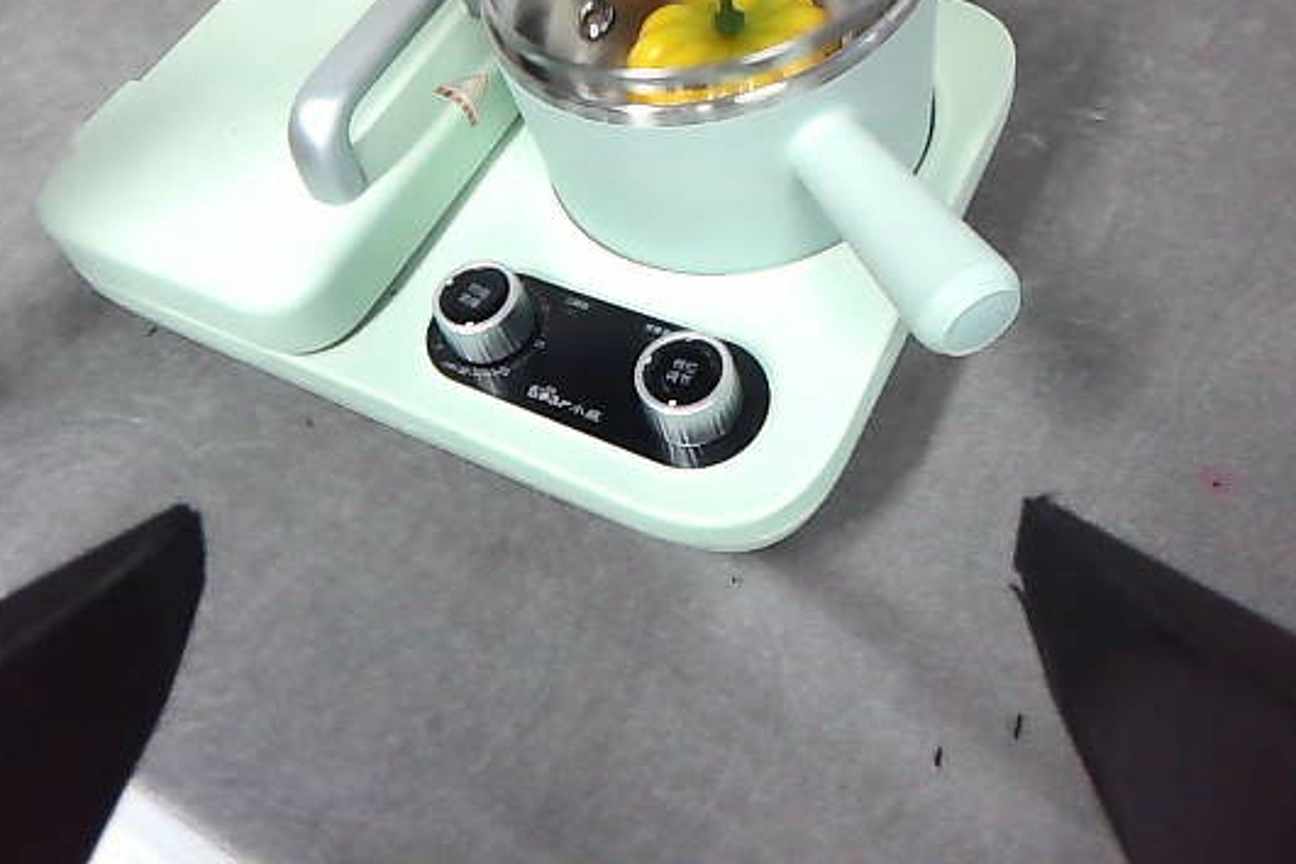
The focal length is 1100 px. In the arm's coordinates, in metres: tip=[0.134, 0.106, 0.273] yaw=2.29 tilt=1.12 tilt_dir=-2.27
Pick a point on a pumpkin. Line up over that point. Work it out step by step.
Pumpkin: pixel (728, 25)
Where the gripper would land: below the picture
Gap right in the picture ≈ 0.003 m
Gap up in the picture ≈ 0.266 m
Picture right, in the arm's axes = (cos(yaw), sin(yaw)) = (cos(2.29), sin(2.29)) = (-0.659, 0.752)
Picture up, in the arm's axes = (-sin(yaw), cos(yaw)) = (-0.752, -0.659)
Move = gap right × picture right + gap up × picture up = 0.003 × (-0.659, 0.752) + 0.266 × (-0.752, -0.659) = (-0.202, -0.173) m
Target = tip + move = (0.134, 0.106) + (-0.202, -0.173) = (-0.068, -0.067) m
Length of the move = √((-0.202)² + (-0.173)²) = 0.266 m
Lined up already (within 0.02 m)? 0.266 ≥ 0.02, so no
